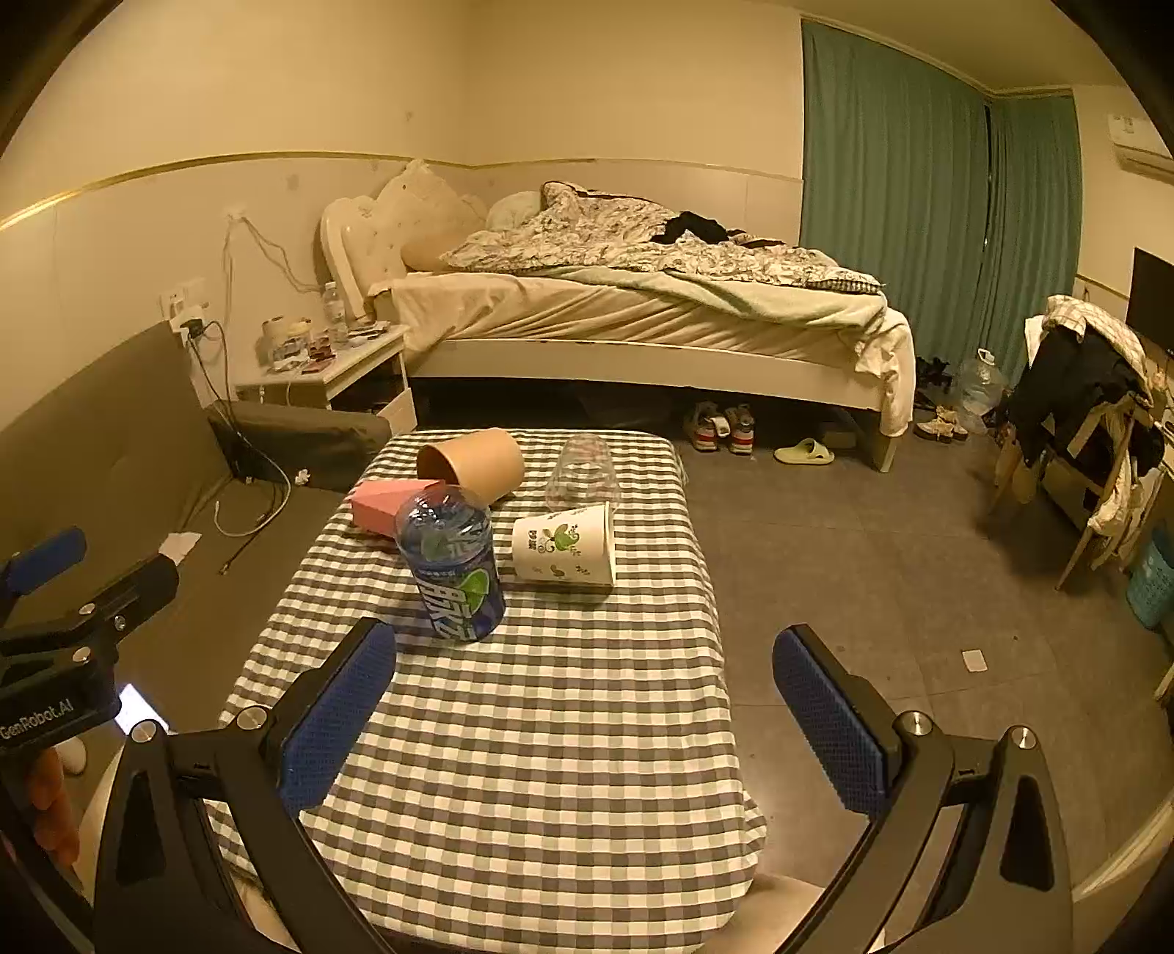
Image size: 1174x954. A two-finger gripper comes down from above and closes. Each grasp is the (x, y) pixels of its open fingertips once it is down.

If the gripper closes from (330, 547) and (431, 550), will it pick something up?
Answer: No

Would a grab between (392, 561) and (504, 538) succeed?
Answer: Yes

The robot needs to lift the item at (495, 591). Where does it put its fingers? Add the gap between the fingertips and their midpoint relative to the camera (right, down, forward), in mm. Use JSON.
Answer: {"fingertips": [[389, 556], [505, 527]], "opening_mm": 90, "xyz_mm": [-102, 36, 320]}

